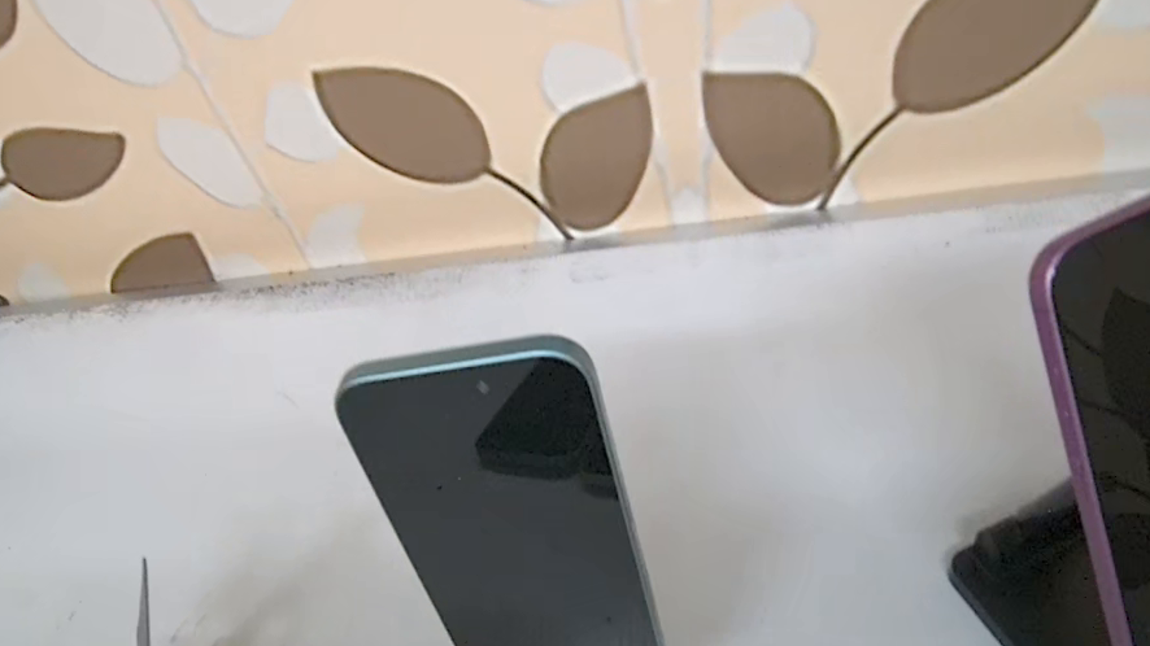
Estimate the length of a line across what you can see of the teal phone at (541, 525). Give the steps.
Real size: about 7.0 cm
Edge pixels: (409, 558), (626, 504)
Size in the image = sqrt((626 - 409)^2 + (558 - 504)^2) = 224 px
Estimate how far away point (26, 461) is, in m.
0.564
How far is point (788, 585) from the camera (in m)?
0.378
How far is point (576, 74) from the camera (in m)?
0.507
